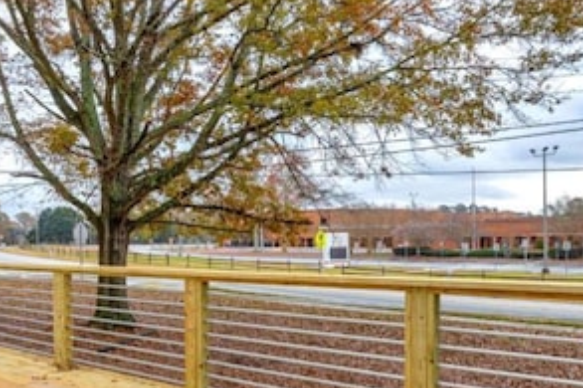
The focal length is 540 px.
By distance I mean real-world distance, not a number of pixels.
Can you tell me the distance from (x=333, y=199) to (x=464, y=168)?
442 inches

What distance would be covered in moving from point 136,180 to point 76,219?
10.1 ft

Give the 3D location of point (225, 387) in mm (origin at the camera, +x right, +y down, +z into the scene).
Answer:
(-787, 2317, 6216)

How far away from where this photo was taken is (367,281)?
8.94 feet

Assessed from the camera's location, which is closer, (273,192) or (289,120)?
(289,120)

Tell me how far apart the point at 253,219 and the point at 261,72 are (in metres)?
2.17

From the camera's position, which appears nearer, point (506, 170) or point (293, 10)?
point (293, 10)

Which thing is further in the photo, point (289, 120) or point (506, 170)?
point (506, 170)

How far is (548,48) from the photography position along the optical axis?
5.87 metres

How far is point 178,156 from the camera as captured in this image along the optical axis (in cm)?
707

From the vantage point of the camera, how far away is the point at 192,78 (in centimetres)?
769

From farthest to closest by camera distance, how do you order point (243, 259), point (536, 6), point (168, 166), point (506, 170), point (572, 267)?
1. point (243, 259)
2. point (572, 267)
3. point (506, 170)
4. point (168, 166)
5. point (536, 6)

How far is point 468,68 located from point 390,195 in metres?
2.38

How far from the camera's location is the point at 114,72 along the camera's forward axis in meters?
6.23

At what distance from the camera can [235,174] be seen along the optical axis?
7.37m

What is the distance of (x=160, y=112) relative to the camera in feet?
25.8

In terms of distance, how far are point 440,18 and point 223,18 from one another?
2422 millimetres

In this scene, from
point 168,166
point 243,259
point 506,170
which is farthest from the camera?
point 243,259

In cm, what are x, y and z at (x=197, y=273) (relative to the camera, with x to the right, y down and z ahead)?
(-60, 52, 342)

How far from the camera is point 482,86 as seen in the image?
610 cm

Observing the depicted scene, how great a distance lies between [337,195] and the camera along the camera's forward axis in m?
7.34

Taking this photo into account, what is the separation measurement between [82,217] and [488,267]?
22081 millimetres

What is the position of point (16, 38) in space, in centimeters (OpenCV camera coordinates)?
(-312, -173, 631)
